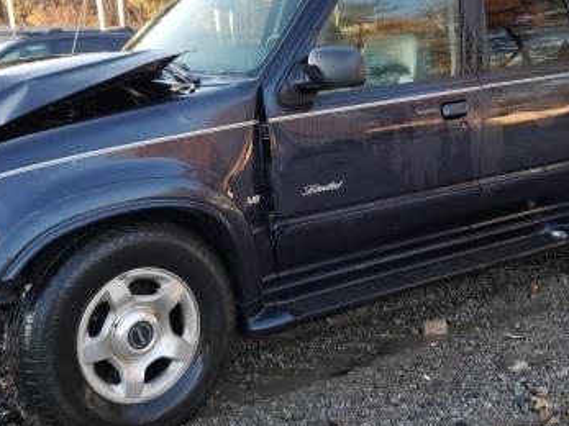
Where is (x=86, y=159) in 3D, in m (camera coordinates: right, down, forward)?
(-0.76, -0.20, 2.92)

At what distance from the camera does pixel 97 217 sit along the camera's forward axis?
9.48ft

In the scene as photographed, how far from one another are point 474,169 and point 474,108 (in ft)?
1.03

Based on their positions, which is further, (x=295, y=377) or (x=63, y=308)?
(x=295, y=377)

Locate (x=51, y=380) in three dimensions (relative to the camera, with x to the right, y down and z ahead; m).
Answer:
(-0.88, 0.64, 2.90)

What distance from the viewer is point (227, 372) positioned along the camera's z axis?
3841 mm

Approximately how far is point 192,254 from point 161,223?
181 mm

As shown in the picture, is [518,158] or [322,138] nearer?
[322,138]

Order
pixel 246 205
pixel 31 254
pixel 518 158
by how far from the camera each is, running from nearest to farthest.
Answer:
1. pixel 31 254
2. pixel 246 205
3. pixel 518 158

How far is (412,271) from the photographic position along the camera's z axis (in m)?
3.89

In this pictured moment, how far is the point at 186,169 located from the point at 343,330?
161 centimetres

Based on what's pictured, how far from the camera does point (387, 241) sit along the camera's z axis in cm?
381

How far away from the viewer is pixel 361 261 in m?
3.74

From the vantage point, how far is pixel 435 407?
3396mm

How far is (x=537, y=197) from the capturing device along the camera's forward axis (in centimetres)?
435

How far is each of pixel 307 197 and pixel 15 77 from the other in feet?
4.42

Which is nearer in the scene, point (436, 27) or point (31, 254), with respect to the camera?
point (31, 254)

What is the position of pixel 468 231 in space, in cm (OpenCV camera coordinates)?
(98, 10, 412)

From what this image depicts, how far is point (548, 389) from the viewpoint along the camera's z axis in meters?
3.53

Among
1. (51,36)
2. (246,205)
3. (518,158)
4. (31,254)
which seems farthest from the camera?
(51,36)

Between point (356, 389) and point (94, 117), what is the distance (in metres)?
1.71

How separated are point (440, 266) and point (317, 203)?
0.87 meters

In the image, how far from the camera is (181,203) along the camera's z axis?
10.1ft
